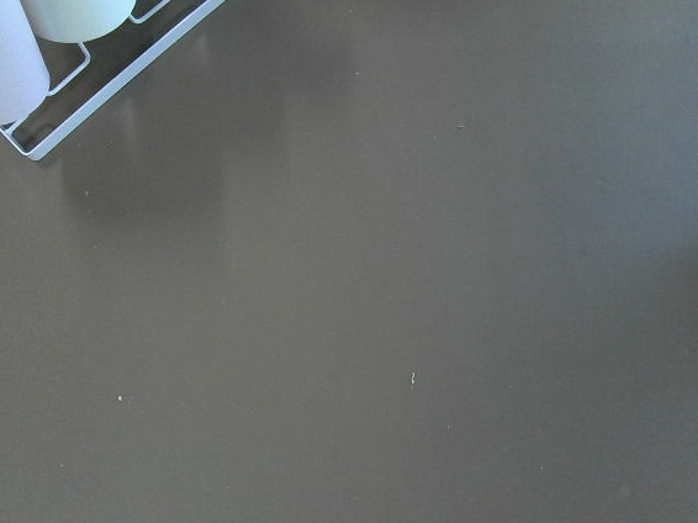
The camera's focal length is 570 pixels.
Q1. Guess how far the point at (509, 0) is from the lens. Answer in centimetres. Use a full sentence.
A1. The depth of the point at (509, 0) is 45.0cm.

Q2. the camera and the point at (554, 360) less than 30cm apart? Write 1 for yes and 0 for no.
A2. 0

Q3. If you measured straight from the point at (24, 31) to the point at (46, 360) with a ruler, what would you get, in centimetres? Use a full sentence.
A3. The point at (24, 31) and the point at (46, 360) sit about 22.0cm from each other.

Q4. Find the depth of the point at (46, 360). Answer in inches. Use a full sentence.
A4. The range from the camera to the point at (46, 360) is 16.0in.

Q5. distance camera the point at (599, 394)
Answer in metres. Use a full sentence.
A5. The distance from the camera to the point at (599, 394) is 0.413m.

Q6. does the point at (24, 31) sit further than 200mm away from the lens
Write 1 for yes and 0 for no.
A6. 1

